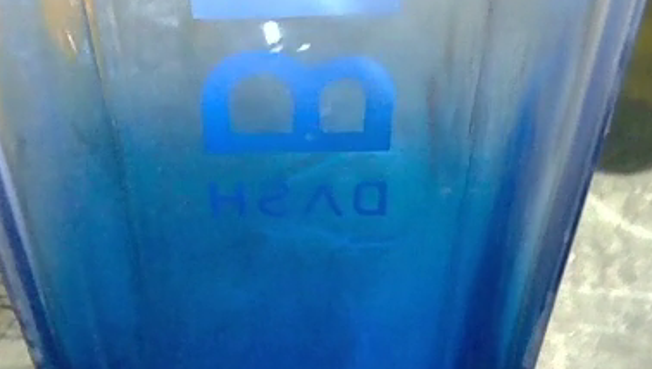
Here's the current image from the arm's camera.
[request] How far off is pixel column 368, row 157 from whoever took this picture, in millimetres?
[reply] About 81 mm.
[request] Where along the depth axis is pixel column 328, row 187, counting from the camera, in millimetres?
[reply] That's 82 mm.
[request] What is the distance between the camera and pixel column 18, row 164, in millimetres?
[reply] I'd say 79 mm.
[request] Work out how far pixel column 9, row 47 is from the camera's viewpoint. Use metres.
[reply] Close to 0.074 m.
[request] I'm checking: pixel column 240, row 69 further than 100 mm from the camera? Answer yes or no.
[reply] no
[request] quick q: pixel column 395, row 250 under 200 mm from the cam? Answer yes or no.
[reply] yes
